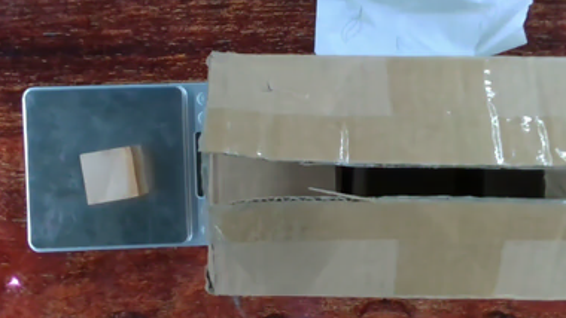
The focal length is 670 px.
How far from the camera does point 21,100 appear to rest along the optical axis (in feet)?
1.472

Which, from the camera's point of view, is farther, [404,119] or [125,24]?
[125,24]

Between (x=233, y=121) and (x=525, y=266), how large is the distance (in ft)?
0.474

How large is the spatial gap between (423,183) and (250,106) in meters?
0.083

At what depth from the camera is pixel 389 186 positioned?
29.3 centimetres

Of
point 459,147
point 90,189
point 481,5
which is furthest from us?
point 481,5

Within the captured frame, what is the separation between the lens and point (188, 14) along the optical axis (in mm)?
450

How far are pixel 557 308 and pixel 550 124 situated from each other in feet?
0.697

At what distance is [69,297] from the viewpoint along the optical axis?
1.479 feet

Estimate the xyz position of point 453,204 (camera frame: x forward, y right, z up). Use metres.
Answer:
(0.281, 0.071, -0.019)

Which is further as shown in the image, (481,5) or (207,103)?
(481,5)

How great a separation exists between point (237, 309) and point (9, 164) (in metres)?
0.180

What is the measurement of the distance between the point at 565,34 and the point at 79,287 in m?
0.366

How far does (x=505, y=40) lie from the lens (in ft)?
1.447

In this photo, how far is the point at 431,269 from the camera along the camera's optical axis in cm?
30.0

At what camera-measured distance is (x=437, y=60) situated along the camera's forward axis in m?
0.310

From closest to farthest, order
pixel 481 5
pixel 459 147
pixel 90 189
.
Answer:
pixel 459 147 < pixel 90 189 < pixel 481 5

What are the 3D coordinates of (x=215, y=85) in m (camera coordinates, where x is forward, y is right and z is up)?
(0.296, -0.030, 0.032)

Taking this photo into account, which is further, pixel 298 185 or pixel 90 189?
pixel 90 189

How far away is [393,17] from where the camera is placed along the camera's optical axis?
1.470 ft

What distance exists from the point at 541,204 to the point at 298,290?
113mm

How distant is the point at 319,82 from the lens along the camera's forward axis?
302 mm

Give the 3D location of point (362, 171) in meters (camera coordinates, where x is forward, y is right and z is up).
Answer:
(0.286, 0.034, -0.005)
